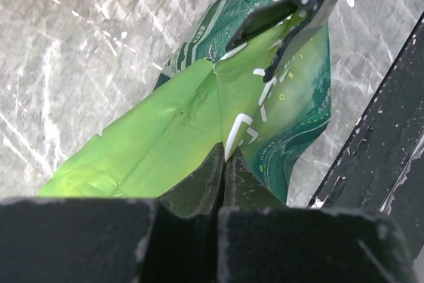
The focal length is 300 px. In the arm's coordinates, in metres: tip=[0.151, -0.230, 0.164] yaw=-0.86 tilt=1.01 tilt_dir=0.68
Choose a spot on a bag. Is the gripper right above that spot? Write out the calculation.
Bag: pixel (181, 129)
Spot straight below the gripper: (228, 153)
Gap right in the image ≈ -0.028 m
Gap up in the image ≈ 0.012 m
Image right, in the arm's axes = (cos(yaw), sin(yaw)) = (cos(-0.86), sin(-0.86)) = (0.652, -0.758)
Image up, in the arm's axes = (-sin(yaw), cos(yaw)) = (0.758, 0.652)
Move = gap right × image right + gap up × image up = -0.028 × (0.652, -0.758) + 0.012 × (0.758, 0.652) = (-0.009, 0.029) m
Goal = tip + move = (0.151, -0.230) + (-0.009, 0.029) = (0.142, -0.201) m
Distance to move = √((-0.009)² + 0.029²) = 0.030 m
Lined up (within 0.02 m)? 0.030 ≥ 0.02, so no
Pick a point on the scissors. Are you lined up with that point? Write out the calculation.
Scissors: pixel (290, 9)
Spot straight below the gripper: (228, 153)
Gap right in the image ≈ 0.028 m
Gap up in the image ≈ 0.066 m
Image right, in the arm's axes = (cos(yaw), sin(yaw)) = (cos(-0.86), sin(-0.86)) = (0.652, -0.758)
Image up, in the arm's axes = (-sin(yaw), cos(yaw)) = (0.758, 0.652)
Move = gap right × image right + gap up × image up = 0.028 × (0.652, -0.758) + 0.066 × (0.758, 0.652) = (0.068, 0.022) m
Goal = tip + move = (0.151, -0.230) + (0.068, 0.022) = (0.219, -0.208) m
Distance to move = √(0.068² + 0.022²) = 0.071 m
Lined up (within 0.02 m)? 0.071 ≥ 0.02, so no
